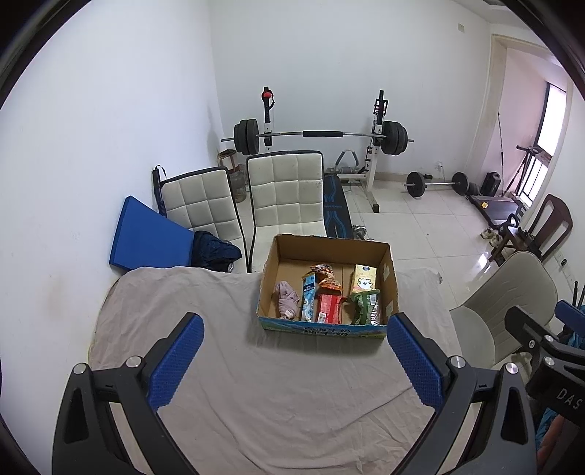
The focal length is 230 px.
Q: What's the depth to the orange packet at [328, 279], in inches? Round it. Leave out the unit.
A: 25
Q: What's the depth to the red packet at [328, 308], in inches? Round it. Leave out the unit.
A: 23
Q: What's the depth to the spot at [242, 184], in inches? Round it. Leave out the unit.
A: 84
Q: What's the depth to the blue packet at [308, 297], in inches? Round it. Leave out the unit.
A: 24
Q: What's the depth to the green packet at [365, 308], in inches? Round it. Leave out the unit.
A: 22
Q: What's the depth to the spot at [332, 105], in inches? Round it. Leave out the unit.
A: 71
